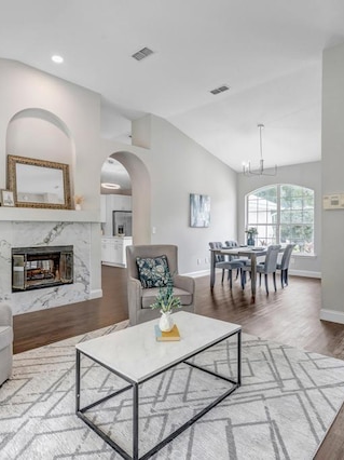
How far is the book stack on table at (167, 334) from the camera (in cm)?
210.9
